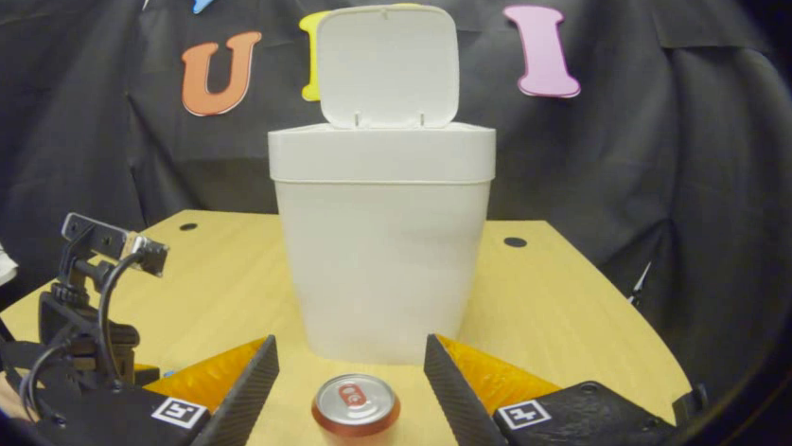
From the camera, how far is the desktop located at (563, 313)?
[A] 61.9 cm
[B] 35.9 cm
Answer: [B]
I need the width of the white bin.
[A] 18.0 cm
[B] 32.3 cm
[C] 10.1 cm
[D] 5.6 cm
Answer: [A]
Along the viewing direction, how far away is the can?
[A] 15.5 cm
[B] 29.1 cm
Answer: [A]
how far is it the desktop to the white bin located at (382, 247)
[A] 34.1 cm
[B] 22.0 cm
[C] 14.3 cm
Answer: [A]
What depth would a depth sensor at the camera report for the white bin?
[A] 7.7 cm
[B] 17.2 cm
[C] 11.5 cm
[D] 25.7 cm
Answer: [D]
